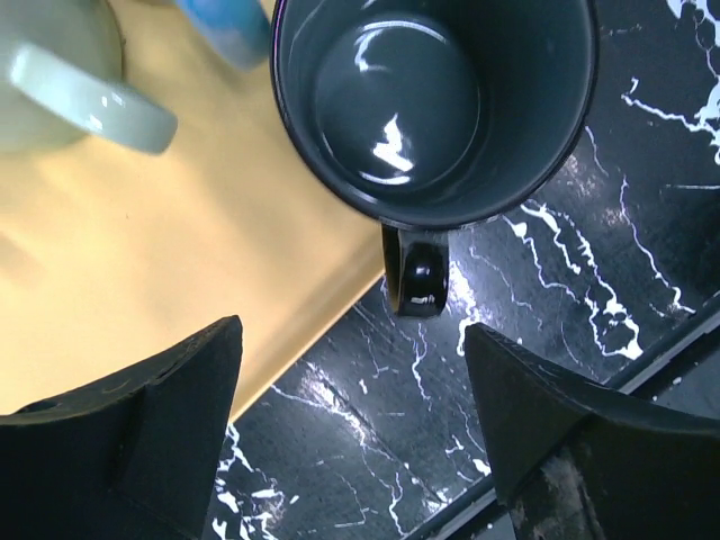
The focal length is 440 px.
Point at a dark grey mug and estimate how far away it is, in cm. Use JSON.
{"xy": [433, 111], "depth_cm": 19.7}
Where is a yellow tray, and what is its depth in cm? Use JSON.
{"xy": [131, 248], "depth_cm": 20.5}
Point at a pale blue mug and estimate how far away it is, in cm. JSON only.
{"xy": [233, 25], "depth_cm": 11.3}
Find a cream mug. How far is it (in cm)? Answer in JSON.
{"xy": [63, 89], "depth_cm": 11.9}
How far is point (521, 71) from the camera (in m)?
0.144
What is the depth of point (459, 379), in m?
0.235
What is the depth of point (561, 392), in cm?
8.6
